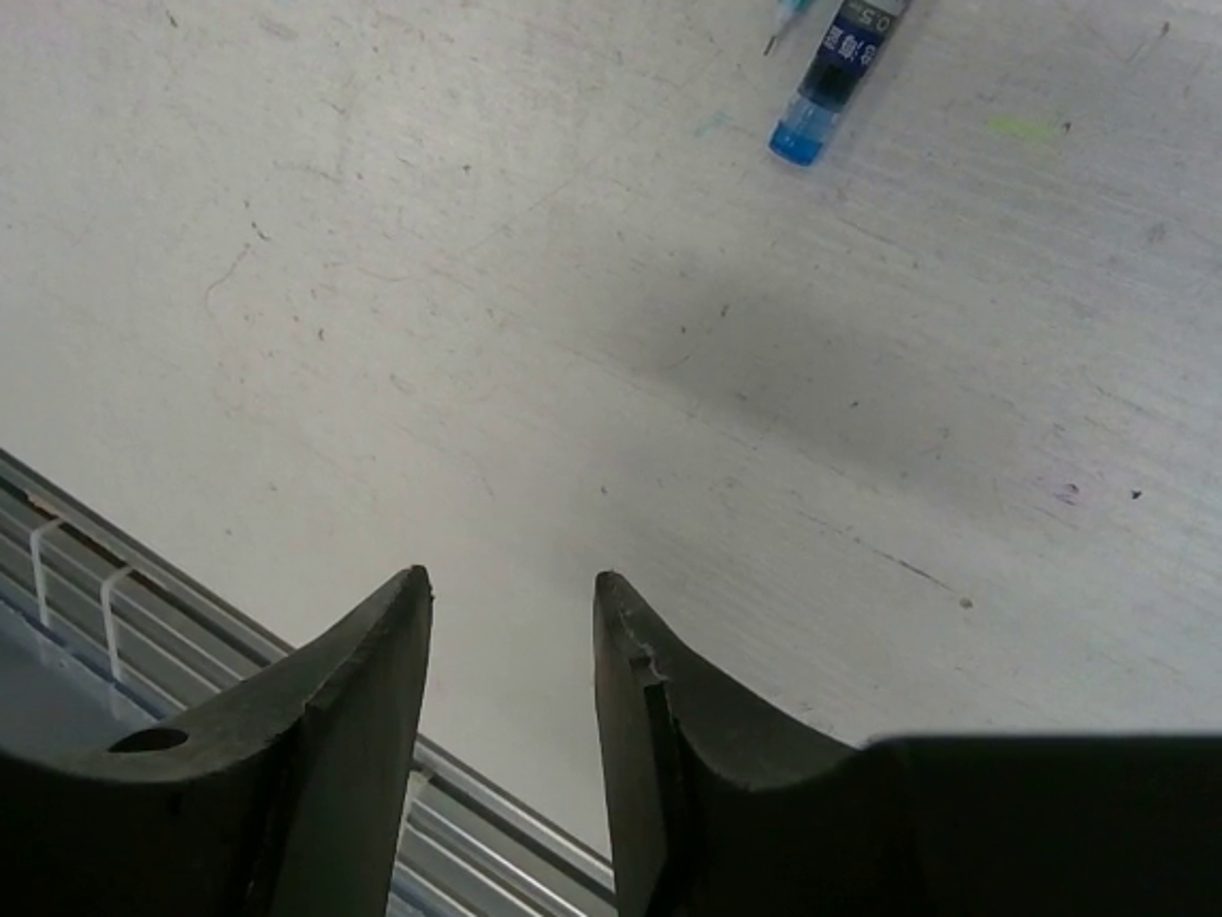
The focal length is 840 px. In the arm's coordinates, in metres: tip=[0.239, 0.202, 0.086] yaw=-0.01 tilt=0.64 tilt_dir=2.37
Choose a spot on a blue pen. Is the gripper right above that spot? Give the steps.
Blue pen: at (873, 7)
Spot straight below the gripper: (661, 450)
Gap right in the picture ≈ 0.036 m
Gap up in the picture ≈ 0.094 m
Picture right, in the arm's axes = (cos(yaw), sin(yaw)) = (cos(-0.01), sin(-0.01)) = (1.000, -0.010)
Picture up, in the arm's axes = (-sin(yaw), cos(yaw)) = (0.010, 1.000)
Move = gap right * picture right + gap up * picture up = 0.036 * (1.000, -0.010) + 0.094 * (0.010, 1.000) = (0.037, 0.094) m
Target = tip + move = (0.239, 0.202) + (0.037, 0.094) = (0.276, 0.296) m
Length of the move = sqrt(0.037^2 + 0.094^2) = 0.101 m
Lined up (within 0.02 m)? 0.101 >= 0.02, so no
